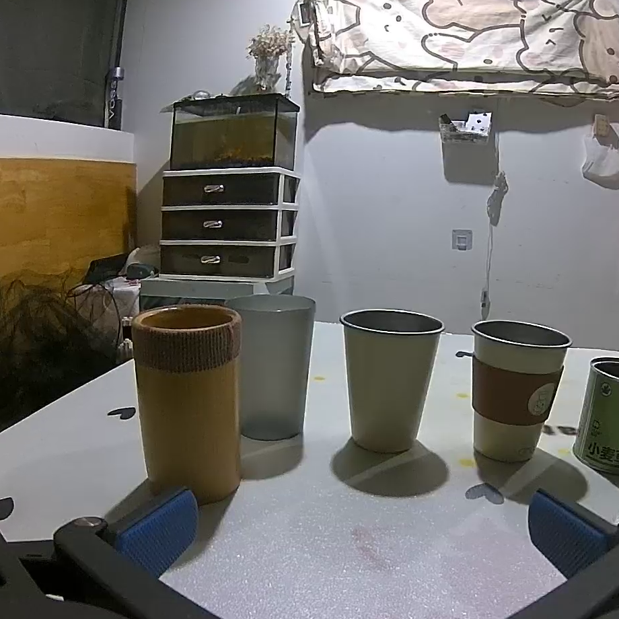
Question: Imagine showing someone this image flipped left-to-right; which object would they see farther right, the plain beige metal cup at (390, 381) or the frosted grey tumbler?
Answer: The frosted grey tumbler.

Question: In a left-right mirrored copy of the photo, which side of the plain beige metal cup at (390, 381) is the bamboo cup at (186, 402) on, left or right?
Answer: Right.

